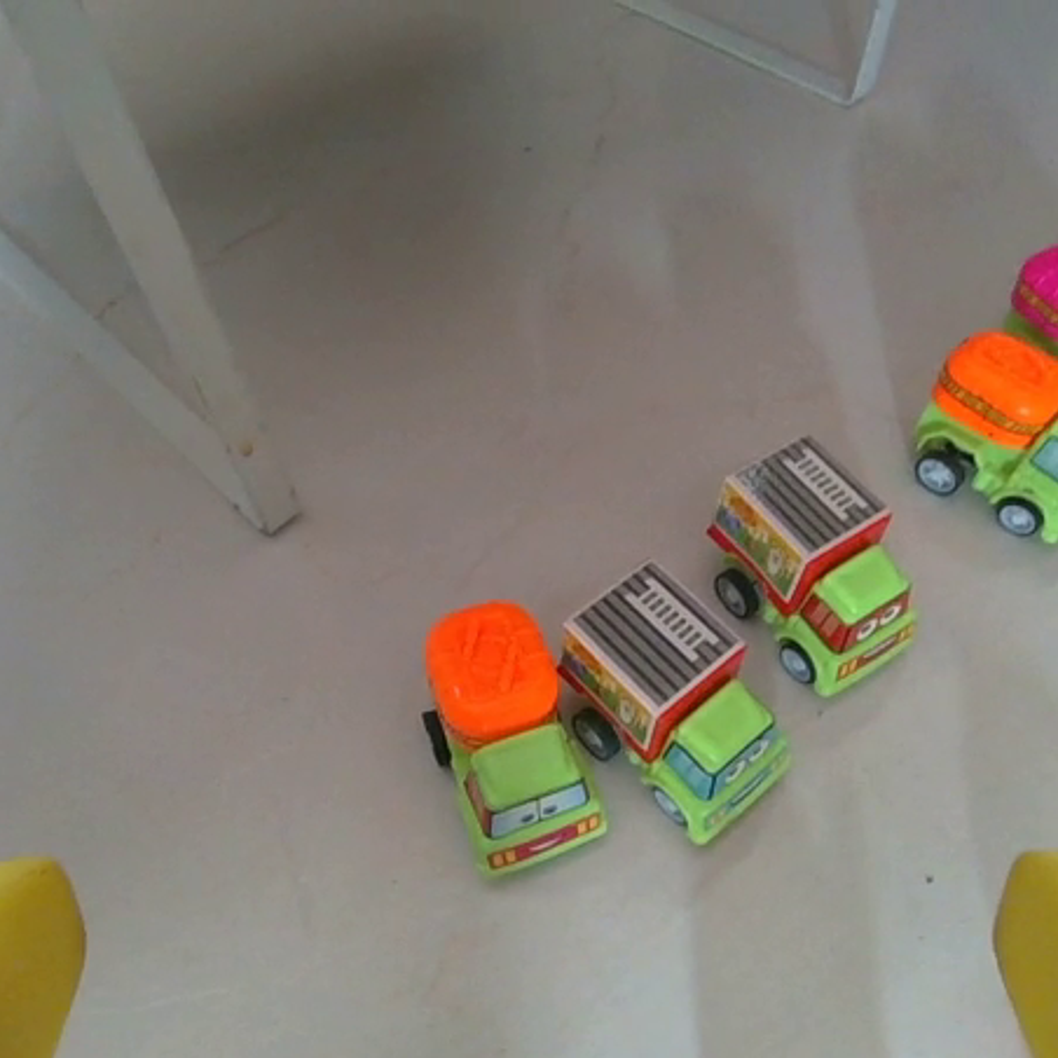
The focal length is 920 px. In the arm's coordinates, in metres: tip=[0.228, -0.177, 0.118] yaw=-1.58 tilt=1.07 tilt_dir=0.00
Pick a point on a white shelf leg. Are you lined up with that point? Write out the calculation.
White shelf leg: at (195, 328)
Spot straight below the gripper: (545, 1055)
Error right in the image ≈ -0.071 m
Error up in the image ≈ 0.127 m
Image right, in the arm's axes = (cos(yaw), sin(yaw)) = (cos(-1.58), sin(-1.58)) = (-0.009, -1.000)
Image up, in the arm's axes = (-sin(yaw), cos(yaw)) = (1.000, -0.009)
Move = error right × image right + error up × image up = -0.071 × (-0.009, -1.000) + 0.127 × (1.000, -0.009) = (0.128, 0.070) m
Target = tip + move = (0.228, -0.177) + (0.128, 0.070) = (0.356, -0.107) m
Length of the move = √(0.128² + 0.070²) = 0.146 m
Lined up (within 0.02 m)? 0.146 ≥ 0.02, so no
